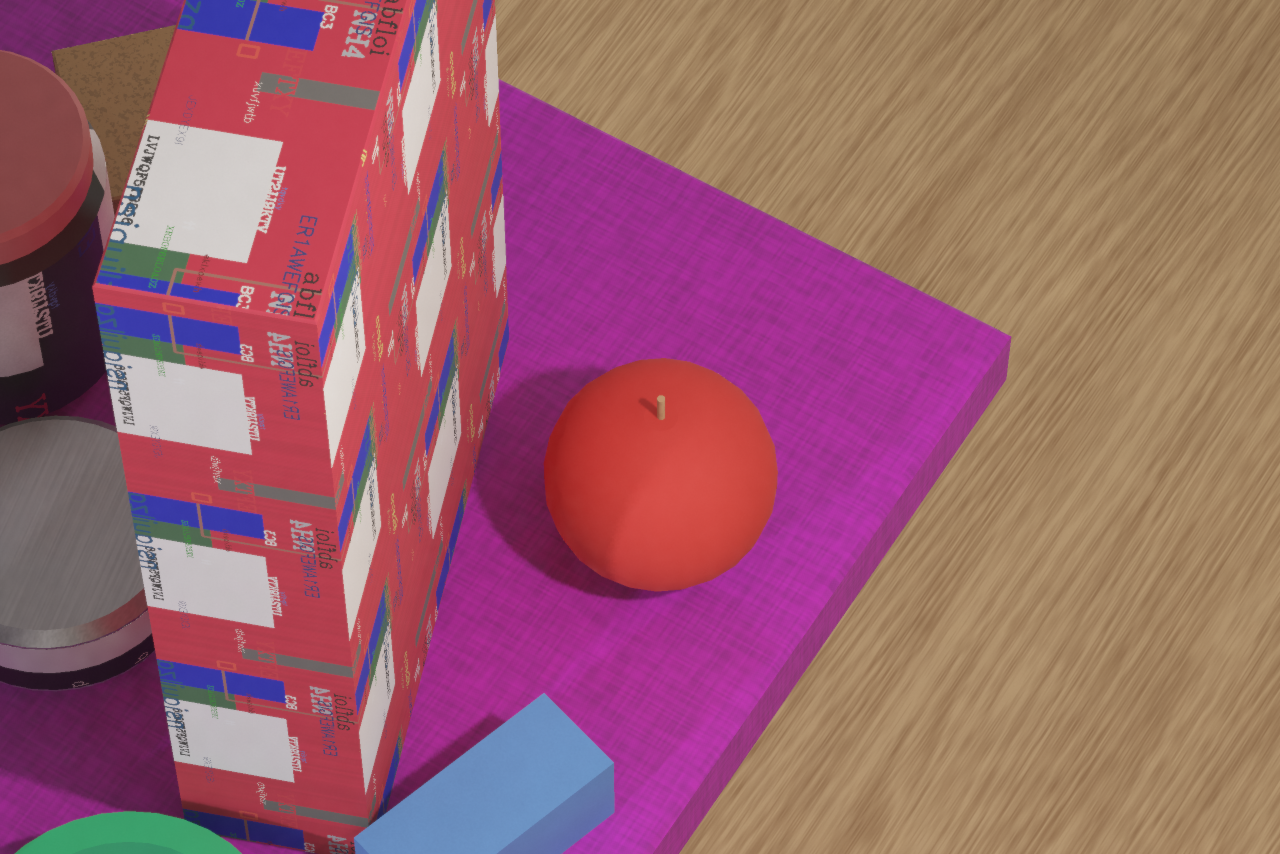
How far off is the spot at pixel x=323, y=645 from whoever took this picture? Use cm. Round it.

134 centimetres

What's the camera depth reading for the spot at pixel x=74, y=336? Use cm. Round it.

151 centimetres

The spot at pixel x=580, y=303 or the spot at pixel x=1057, y=203: which one is nearer the camera?

The spot at pixel x=580, y=303

